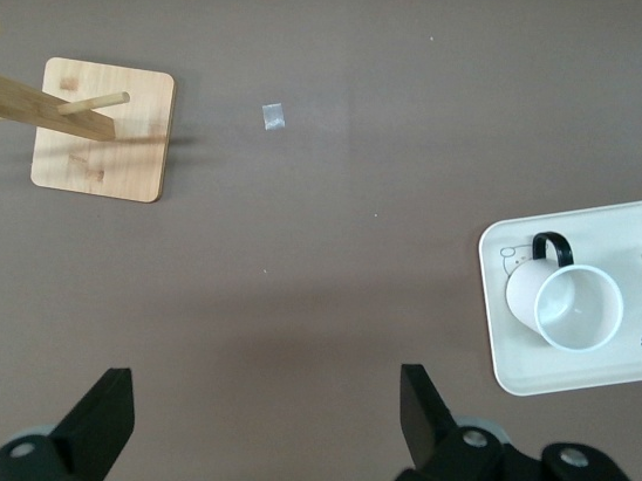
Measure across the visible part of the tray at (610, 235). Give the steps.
Real size ≈ 21.9 cm
Opposite edges: (571, 211), (594, 385)
Apparent size = √((594 - 571)² + (385 - 211)²) = 176 px
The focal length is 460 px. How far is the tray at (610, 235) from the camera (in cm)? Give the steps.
Depth = focal length × real size / apparent size = 460 × 21.9 / 176 = 57.2 cm
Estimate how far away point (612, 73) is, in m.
0.554
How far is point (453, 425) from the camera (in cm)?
11.5
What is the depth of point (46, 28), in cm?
56.4
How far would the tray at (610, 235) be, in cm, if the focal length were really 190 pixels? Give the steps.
Depth = focal length × real size / apparent size = 190 × 21.9 / 176 = 23.6 cm
